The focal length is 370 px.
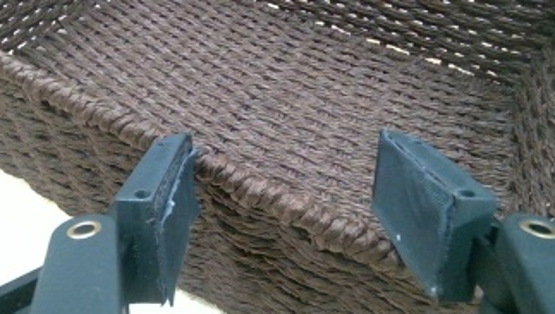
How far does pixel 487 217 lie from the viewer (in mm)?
73

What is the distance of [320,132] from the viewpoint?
10.72 inches

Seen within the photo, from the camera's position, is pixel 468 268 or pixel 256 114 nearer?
pixel 468 268

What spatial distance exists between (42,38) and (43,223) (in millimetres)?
177

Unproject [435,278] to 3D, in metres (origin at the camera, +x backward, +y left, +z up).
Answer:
(-0.078, -0.031, -0.024)

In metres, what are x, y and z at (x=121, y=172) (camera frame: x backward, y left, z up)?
(-0.153, 0.066, -0.007)

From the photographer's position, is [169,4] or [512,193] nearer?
[512,193]

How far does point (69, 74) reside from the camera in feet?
0.922

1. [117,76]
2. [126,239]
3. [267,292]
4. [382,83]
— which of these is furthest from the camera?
[382,83]

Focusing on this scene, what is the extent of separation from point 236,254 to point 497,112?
0.253 m

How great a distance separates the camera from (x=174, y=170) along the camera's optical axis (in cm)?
8.7

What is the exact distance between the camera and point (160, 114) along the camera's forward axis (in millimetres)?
267

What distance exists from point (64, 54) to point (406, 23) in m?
0.292

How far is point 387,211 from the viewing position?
98 mm

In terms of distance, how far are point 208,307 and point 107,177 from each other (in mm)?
88

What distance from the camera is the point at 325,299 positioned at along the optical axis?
0.138 m

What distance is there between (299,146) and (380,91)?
9.1 centimetres

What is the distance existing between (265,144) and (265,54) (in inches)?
3.92

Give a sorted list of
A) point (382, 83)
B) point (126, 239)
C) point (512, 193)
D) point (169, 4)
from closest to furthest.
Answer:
point (126, 239)
point (512, 193)
point (382, 83)
point (169, 4)

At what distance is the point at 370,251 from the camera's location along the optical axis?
0.097 metres

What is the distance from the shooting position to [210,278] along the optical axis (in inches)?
7.01

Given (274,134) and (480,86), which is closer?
(274,134)

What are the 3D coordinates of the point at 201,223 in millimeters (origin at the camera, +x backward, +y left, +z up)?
(-141, 29, -25)
